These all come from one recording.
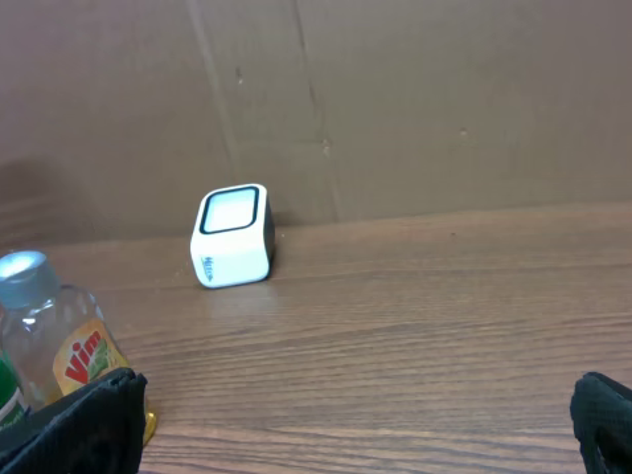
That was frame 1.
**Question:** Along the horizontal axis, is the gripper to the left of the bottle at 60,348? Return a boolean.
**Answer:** False

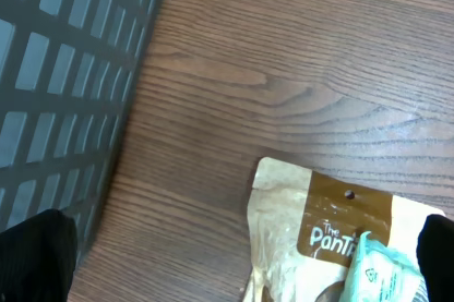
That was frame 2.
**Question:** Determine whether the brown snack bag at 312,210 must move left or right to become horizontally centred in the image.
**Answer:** Left.

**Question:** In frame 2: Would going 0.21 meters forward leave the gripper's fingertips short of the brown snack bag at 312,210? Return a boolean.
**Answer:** False

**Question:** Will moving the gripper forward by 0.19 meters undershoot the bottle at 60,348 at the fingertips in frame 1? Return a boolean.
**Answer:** False

